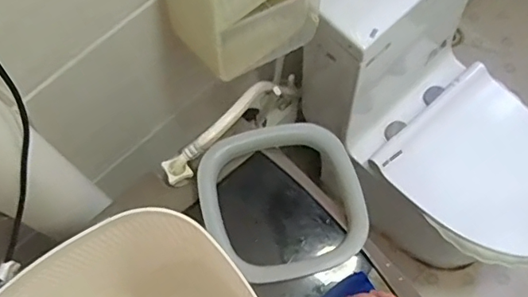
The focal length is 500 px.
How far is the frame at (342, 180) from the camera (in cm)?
71.4
